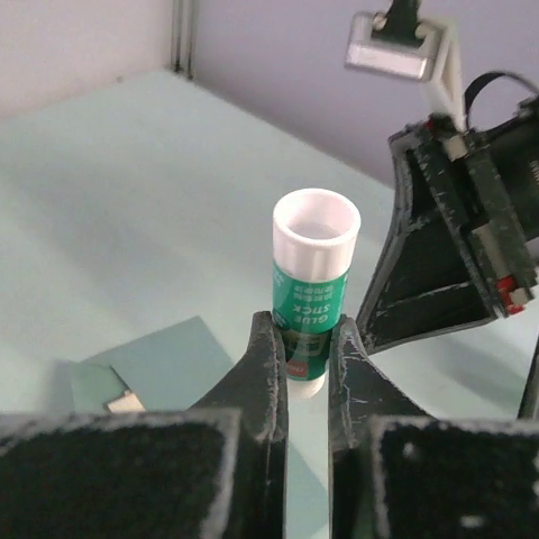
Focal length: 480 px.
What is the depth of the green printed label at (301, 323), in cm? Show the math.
Real span ≈ 1.5 cm
Endpoints: (274, 319), (332, 328)
Span in the image = √((332 - 274)² + (328 - 319)²) = 59 px
Distance = focal length × real span / span in the image = 480 × 1.5 / 59 = 12.2 cm
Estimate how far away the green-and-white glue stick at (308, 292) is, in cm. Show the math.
Real span ≈ 1.7 cm
Endpoints: (274, 292), (344, 292)
Span in the image = 344 - 274 = 70 px
Distance = focal length × real span / span in the image = 480 × 1.7 / 70 = 11.7 cm
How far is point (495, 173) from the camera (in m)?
0.21
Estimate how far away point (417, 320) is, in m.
0.27
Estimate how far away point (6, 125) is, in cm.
60.8
